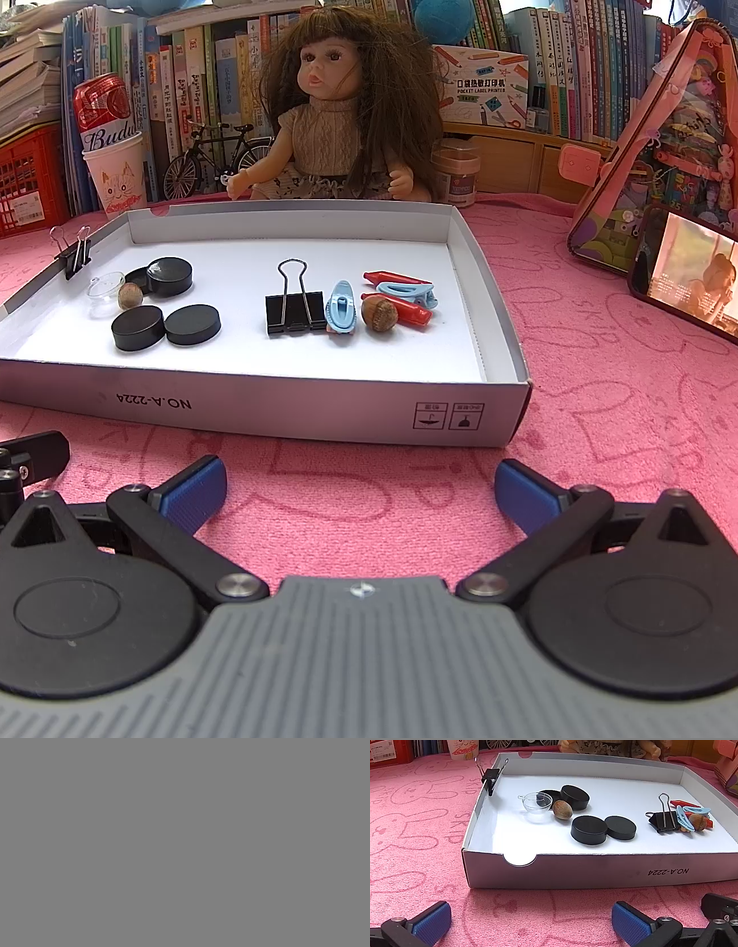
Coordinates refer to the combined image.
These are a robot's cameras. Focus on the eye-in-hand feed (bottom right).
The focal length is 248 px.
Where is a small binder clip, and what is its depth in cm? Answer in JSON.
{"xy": [490, 775], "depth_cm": 26.1}
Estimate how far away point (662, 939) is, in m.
0.074
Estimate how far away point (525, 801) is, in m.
0.275
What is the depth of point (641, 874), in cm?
16.7
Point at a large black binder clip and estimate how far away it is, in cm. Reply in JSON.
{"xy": [664, 822], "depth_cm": 24.0}
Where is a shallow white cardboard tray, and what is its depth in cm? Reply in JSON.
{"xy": [601, 870], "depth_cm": 16.3}
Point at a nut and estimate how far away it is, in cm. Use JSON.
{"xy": [562, 809], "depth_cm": 24.3}
